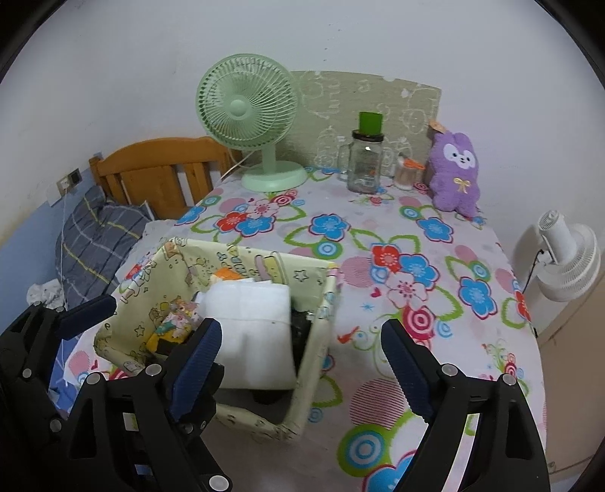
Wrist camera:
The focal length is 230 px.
For pixel (229, 242) versus pixel (251, 193), the deeper object is pixel (251, 193).
The distance separating pixel (251, 193) and pixel (238, 102) is roughly 0.221 m.
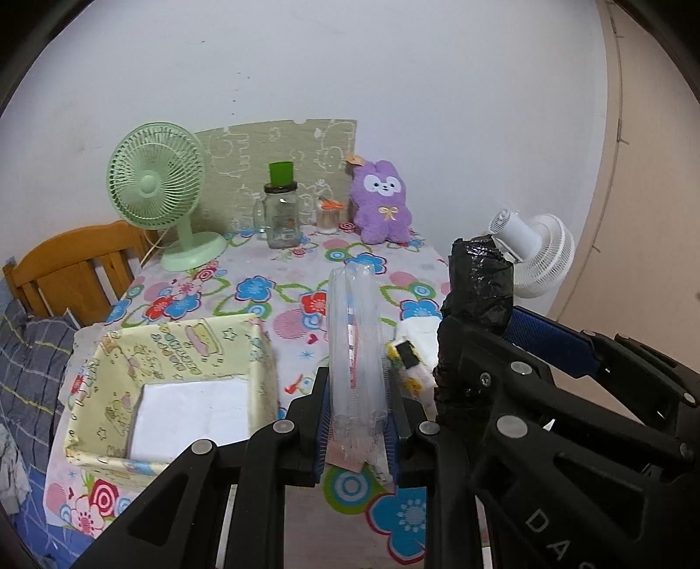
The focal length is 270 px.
For pixel (440, 435) versus pixel (219, 288), the deeper object is pixel (219, 288).
The distance separating pixel (223, 146) and pixel (326, 153) is roughly 0.257 m.
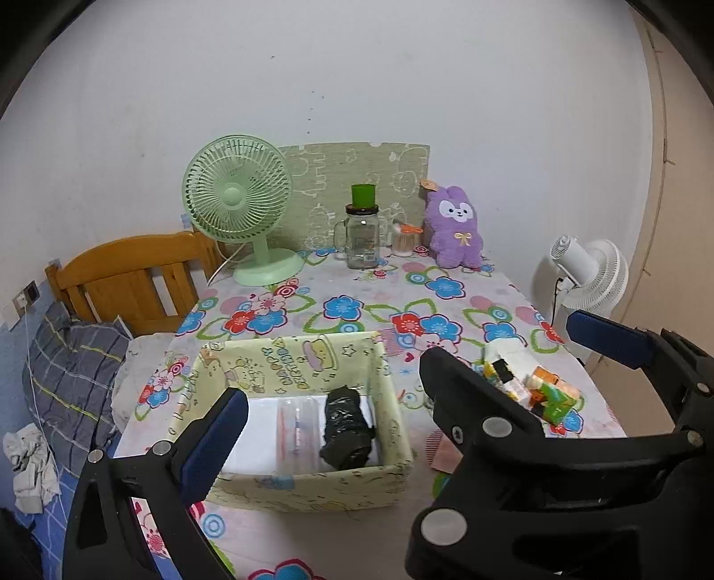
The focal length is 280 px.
For pixel (410, 245) versus pixel (296, 449), the deeper object is pixel (410, 245).
The distance separating pixel (471, 195) and pixel (411, 170) is roughly 0.187 m.
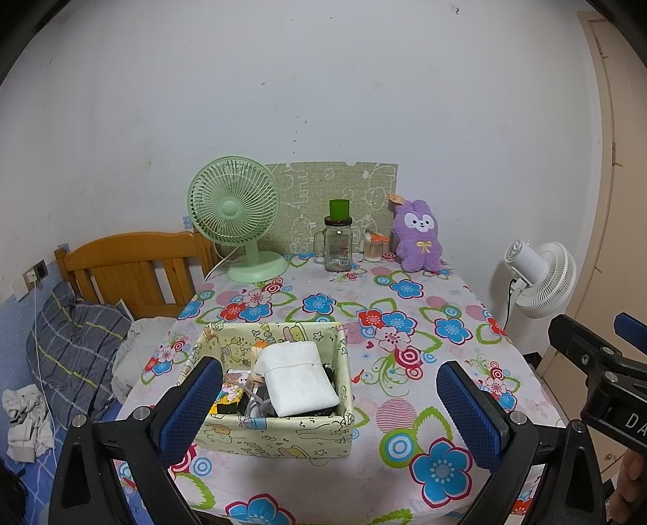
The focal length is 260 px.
For pixel (198, 355) versus pixel (130, 247), the deeper object is pixel (130, 247).
The distance separating pixel (519, 185) and pixel (198, 355) is roughly 1.040 m.
